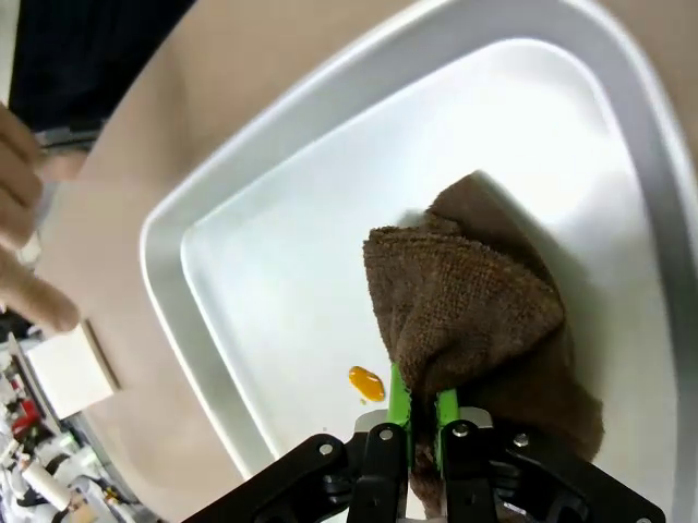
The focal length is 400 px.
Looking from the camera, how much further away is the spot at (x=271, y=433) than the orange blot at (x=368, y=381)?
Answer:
73 mm
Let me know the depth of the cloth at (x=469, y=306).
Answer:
115 mm
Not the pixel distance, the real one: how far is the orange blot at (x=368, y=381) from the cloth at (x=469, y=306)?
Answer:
99 mm
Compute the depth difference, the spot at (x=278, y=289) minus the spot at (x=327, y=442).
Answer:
118 mm
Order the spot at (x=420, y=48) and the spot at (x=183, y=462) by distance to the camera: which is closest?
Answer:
the spot at (x=420, y=48)
